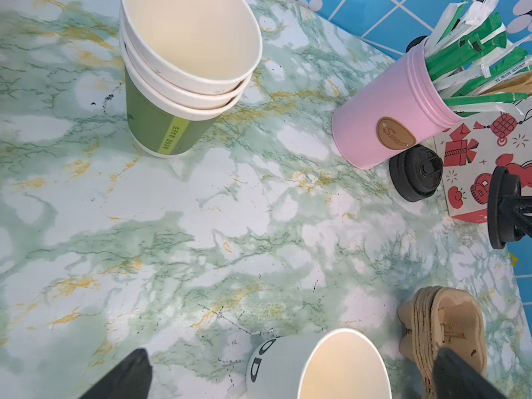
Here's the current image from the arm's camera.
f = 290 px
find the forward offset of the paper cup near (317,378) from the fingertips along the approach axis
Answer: 12.1 cm
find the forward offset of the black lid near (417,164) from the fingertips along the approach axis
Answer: 38.0 cm
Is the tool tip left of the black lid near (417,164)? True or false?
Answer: True
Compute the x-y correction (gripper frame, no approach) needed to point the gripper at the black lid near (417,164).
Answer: 21.3 cm to the right; 7.6 cm down
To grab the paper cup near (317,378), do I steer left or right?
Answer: Right
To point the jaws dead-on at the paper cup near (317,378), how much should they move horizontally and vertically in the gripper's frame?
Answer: 3.2 cm to the right; 19.2 cm down
